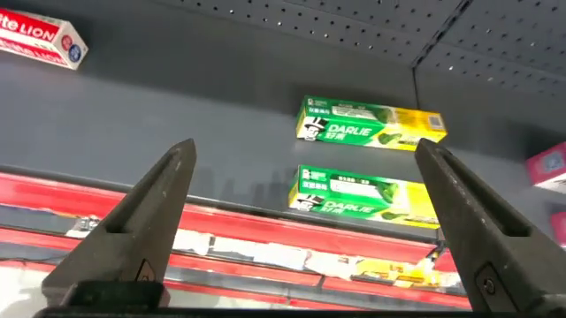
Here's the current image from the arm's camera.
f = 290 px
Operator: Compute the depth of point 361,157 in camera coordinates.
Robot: 14.7 inches
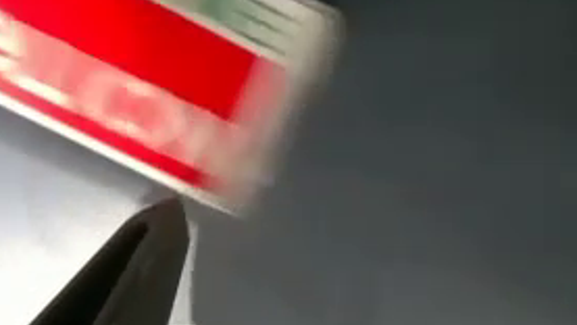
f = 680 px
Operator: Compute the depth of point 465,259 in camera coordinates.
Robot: 6.3 inches
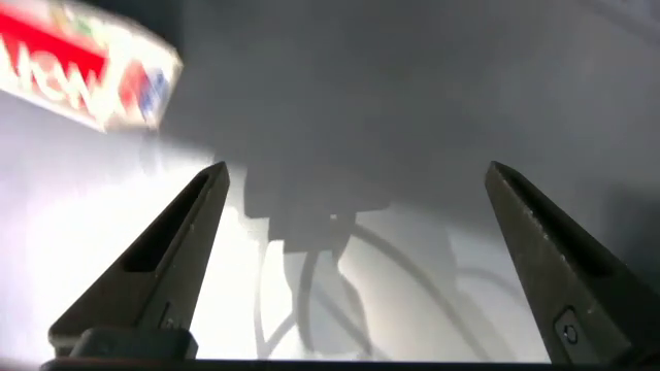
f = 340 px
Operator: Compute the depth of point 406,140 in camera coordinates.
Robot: 7.6 inches
